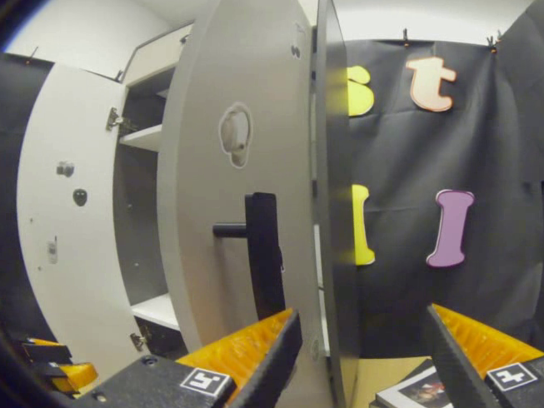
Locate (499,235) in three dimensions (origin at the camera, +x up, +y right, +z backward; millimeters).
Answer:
(-123, 736, -641)

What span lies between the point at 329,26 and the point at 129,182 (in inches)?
23.40

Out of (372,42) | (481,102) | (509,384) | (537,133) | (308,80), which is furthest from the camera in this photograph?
(372,42)

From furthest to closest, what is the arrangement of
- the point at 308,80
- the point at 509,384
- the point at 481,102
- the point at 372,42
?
the point at 372,42, the point at 481,102, the point at 308,80, the point at 509,384

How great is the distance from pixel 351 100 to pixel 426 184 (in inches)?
17.32

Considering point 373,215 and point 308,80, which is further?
point 373,215

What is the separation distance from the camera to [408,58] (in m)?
0.82

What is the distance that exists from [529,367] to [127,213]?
72.5 cm

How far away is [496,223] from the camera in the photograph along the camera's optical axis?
2.127 feet

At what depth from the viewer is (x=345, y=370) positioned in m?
0.39

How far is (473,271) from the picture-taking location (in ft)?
2.23

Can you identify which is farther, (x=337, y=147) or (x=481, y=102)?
(x=481, y=102)

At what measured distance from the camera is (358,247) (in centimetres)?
85.5

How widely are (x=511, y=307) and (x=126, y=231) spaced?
122.5 cm

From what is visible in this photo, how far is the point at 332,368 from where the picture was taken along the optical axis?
14.04 inches

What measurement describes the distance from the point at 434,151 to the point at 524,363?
89.2 cm

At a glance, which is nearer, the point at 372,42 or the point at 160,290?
the point at 160,290

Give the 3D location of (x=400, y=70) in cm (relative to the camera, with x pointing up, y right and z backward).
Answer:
(60.1, 45.3, -82.9)

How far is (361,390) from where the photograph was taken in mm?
541

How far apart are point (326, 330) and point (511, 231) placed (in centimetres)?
75.6

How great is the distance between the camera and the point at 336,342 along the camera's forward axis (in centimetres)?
35.2

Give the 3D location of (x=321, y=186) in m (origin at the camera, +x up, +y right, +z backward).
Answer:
(0.027, 0.067, -0.356)

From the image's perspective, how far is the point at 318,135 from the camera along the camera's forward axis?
0.36 m
